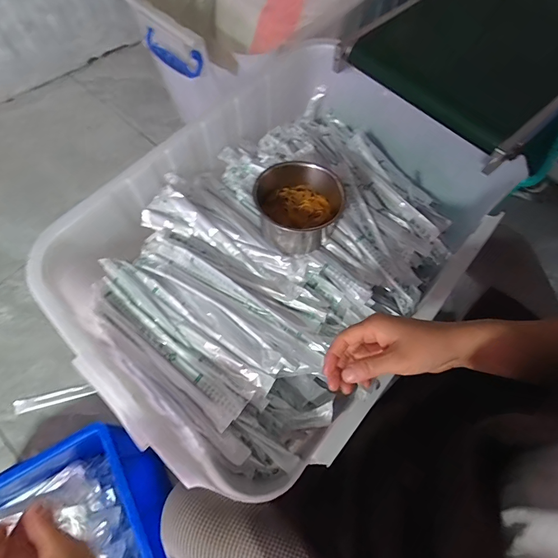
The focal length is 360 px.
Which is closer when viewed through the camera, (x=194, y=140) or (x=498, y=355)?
(x=498, y=355)

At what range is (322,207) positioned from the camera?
55.9 cm

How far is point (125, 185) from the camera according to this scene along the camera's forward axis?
57.7cm

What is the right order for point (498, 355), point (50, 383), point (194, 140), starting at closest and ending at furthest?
point (498, 355)
point (194, 140)
point (50, 383)

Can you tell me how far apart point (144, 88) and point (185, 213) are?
2.857 feet

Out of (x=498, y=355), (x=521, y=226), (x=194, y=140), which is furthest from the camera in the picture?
(x=521, y=226)

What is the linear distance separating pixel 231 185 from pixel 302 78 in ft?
1.008

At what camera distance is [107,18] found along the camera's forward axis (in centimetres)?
115.7

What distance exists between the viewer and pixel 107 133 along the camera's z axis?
1158 mm

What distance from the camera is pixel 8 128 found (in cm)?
115.4

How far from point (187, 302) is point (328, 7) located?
0.727 metres

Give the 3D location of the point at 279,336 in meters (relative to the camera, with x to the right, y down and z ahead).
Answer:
(0.001, 0.080, 0.503)

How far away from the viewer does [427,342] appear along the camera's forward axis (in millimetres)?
323

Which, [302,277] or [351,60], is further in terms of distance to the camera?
[351,60]

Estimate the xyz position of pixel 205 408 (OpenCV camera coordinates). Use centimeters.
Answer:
(-10.4, 18.5, 51.2)

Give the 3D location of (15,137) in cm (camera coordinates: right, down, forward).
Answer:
(-83.2, -44.6, 113.2)

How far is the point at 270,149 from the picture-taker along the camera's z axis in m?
0.656

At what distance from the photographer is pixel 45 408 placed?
0.846 m

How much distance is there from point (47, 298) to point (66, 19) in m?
1.079

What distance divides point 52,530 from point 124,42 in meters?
1.496

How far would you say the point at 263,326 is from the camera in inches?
20.00

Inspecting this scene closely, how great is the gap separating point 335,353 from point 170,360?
272mm

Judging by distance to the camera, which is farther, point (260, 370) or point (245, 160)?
point (245, 160)
